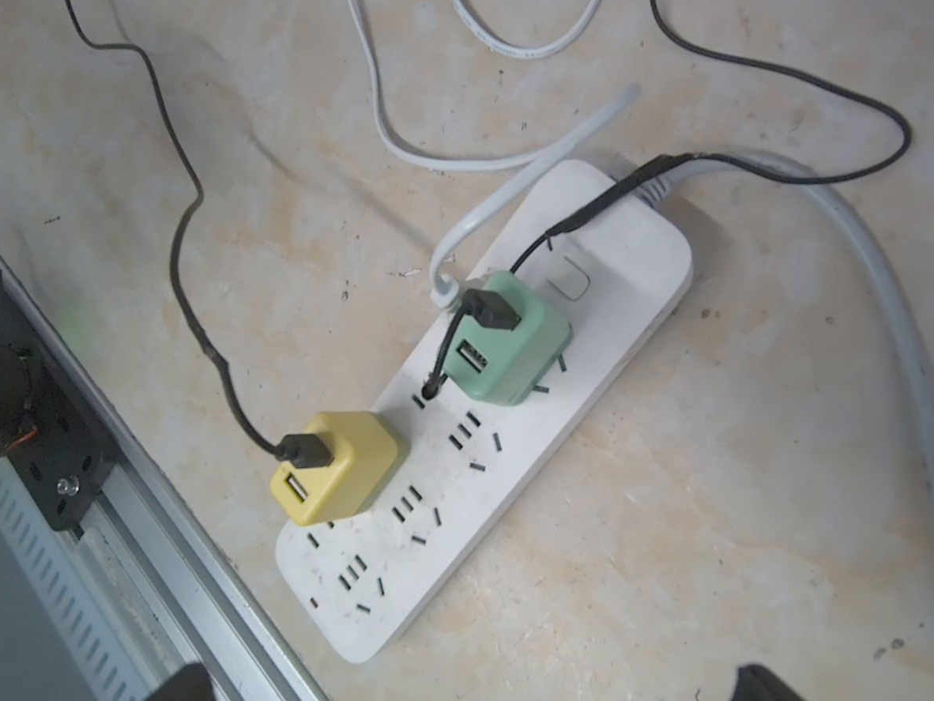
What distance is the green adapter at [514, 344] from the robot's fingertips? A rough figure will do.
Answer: 10 cm
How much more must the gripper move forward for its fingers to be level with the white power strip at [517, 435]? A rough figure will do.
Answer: 12 cm
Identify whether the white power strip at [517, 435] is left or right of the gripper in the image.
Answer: Right
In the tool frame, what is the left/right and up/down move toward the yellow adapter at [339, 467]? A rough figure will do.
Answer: 5 cm left, then 3 cm down
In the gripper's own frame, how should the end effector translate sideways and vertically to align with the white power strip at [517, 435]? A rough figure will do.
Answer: 2 cm right, then 4 cm down
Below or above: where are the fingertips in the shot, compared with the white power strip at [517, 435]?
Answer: Below
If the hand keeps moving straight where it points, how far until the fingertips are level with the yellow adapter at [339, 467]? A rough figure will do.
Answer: 10 cm
